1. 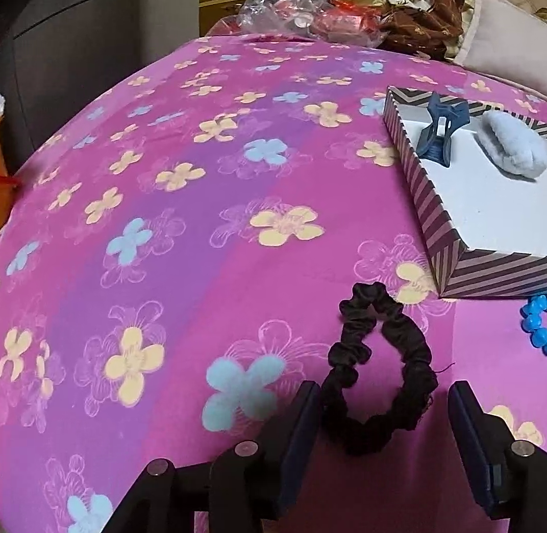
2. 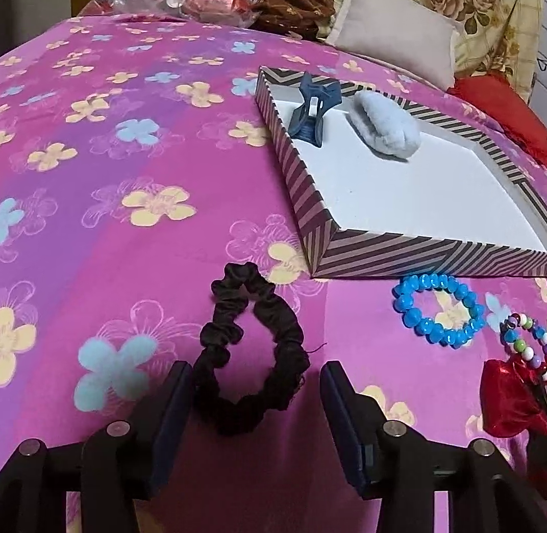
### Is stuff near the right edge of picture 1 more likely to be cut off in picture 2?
no

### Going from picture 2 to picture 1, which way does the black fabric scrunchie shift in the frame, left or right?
right

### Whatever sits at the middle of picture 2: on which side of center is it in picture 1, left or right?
right

